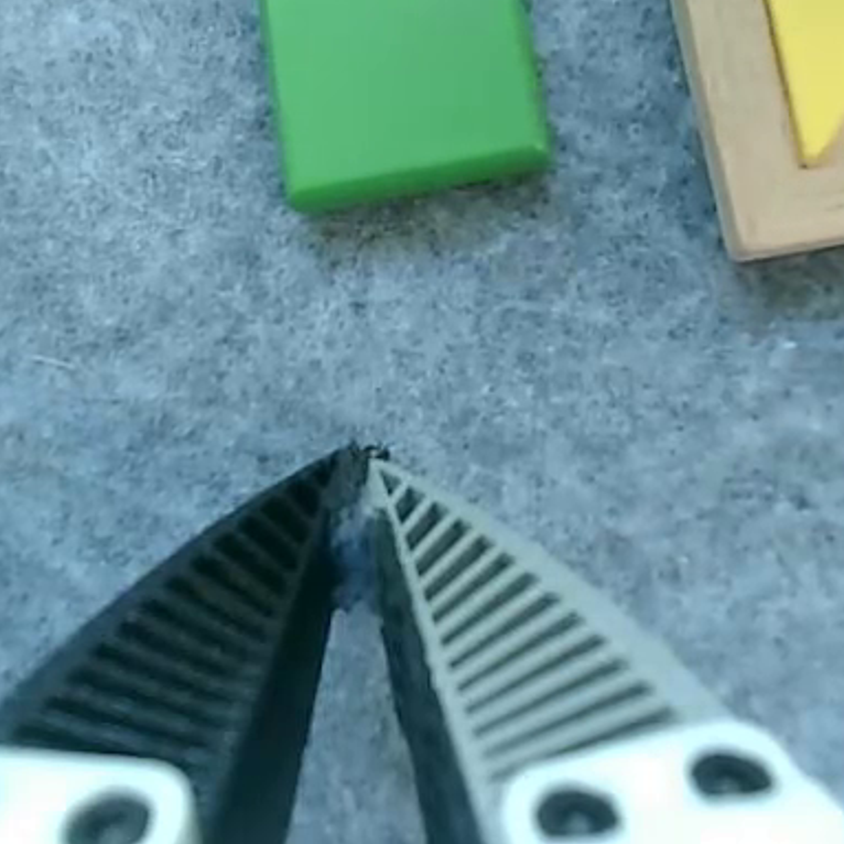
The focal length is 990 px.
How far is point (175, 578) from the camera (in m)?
0.101
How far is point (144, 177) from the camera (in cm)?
14.1
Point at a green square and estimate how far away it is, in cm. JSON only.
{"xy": [406, 87], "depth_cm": 12.8}
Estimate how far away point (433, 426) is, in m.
0.132
